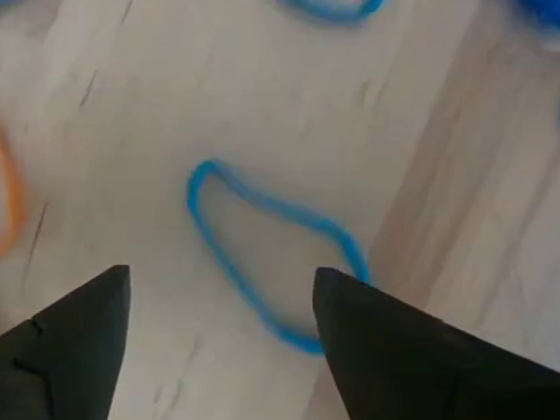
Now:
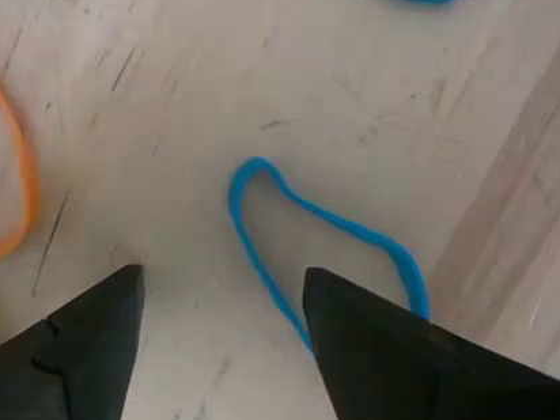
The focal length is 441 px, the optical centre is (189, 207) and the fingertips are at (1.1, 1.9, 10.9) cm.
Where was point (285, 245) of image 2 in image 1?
[239, 234]
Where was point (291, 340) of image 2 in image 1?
[255, 321]
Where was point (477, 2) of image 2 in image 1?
[383, 18]
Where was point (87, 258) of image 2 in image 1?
[69, 258]
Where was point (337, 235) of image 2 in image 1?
[286, 223]
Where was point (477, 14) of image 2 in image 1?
[385, 28]
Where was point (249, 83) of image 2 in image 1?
[197, 94]
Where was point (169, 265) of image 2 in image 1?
[140, 262]
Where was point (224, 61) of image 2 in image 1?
[175, 79]
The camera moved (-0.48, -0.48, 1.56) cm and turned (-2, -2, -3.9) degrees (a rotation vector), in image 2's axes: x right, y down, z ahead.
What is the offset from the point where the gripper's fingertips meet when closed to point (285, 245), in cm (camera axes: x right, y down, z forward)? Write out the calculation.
Same point in image 1: (239, 234)
Lens distortion: small
Without the rotation = (239, 234) rotated by (2, 2, 3.9) degrees = (253, 223)
Disparity in x = 253 - 285 = -32 px
Pixels from centre = 253 - 189 = 64 px
Depth = (focal length * move right - pixels from centre * move ahead) / disparity = (441 * (-0.48) - 64 * 1.56) / (-32) = (-211.68 - 99.84) / (-32) = -311.52 / (-32) = 9.7 cm
Right of the camera = (x - centre x) * depth / focal length = (285 - 189) * 9.7 / 441 = 2.1 cm
Down from the camera = (y - centre y) * depth / focal length = (245 - 207) * 9.7 / 441 = 0.8 cm
From the fingertips = (right, down, depth) - fingertips = (2.1, 0.8, 9.7) - (1.1, 1.9, 10.9) = (1.0, -1.1, -1.2) cm
Is that point where the fingertips would close? maybe
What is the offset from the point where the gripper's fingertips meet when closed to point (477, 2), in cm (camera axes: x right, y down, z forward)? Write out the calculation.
Same point in image 1: (383, 18)
Lens distortion: small
Without the rotation = (383, 18) rotated by (2, 2, 3.9) degrees = (418, 11)
Disparity in x = 418 - 477 = -59 px
Pixels from centre = 418 - 189 = 229 px
Depth = (focal length * move right - pixels from centre * move ahead) / disparity = (441 * (-0.48) - 229 * 1.56) / (-59) = (-211.68 - 357.24) / (-59) = -568.92 / (-59) = 9.6 cm
Right of the camera: about 6.4 cm
Down from the camera: about -4.6 cm
From the fingertips = (right, down, depth) - fingertips = (6.4, -4.6, 9.6) - (1.1, 1.9, 10.9) = (5.3, -6.5, -1.3) cm
Is that point where the fingertips would close? no
